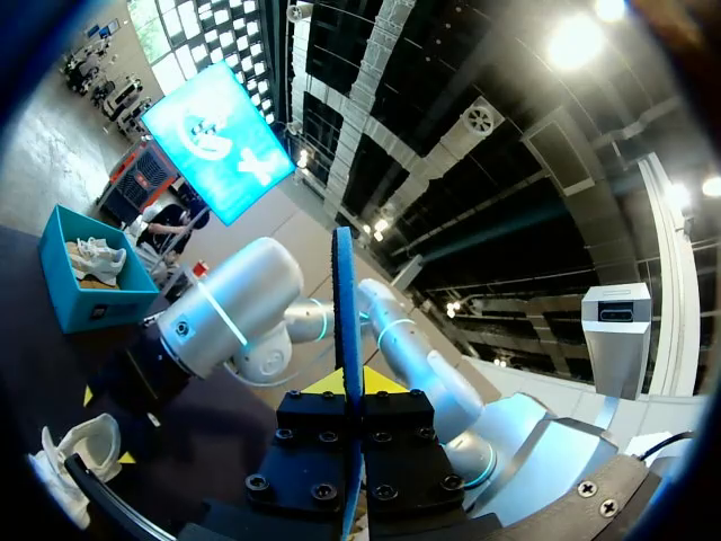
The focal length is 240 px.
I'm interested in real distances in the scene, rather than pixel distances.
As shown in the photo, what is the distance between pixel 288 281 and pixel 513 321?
897.0 cm

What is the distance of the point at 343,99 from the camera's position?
4.990 meters

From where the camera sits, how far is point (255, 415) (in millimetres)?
747

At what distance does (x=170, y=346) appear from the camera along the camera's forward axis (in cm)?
18.5

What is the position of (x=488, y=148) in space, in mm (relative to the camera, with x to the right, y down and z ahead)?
(2866, -2819, 4134)

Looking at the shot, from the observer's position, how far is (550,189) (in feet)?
11.959

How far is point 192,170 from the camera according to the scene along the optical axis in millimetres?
1100

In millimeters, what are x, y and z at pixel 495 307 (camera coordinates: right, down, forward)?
(4679, 1060, 7159)

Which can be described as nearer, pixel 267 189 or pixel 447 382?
pixel 447 382

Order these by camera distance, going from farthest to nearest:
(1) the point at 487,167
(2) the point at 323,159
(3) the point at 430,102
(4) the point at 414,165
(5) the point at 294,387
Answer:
(2) the point at 323,159
(4) the point at 414,165
(1) the point at 487,167
(3) the point at 430,102
(5) the point at 294,387

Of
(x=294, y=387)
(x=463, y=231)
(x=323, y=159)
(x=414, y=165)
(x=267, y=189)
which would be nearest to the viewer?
(x=267, y=189)

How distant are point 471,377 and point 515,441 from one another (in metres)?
2.182

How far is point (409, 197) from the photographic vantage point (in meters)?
6.576

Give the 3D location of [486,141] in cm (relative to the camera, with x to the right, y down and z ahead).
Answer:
(278.8, -293.8, 404.9)

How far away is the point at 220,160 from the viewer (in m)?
1.189

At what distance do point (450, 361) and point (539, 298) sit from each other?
5.334m

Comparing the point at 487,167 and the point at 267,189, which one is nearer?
the point at 267,189

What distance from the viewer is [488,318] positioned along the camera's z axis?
8.010 m

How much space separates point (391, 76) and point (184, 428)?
6.267m

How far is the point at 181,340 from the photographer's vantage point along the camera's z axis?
0.192 meters

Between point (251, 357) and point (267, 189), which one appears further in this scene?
point (267, 189)

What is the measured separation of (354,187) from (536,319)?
7.773 m

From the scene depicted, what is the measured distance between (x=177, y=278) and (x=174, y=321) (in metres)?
1.917
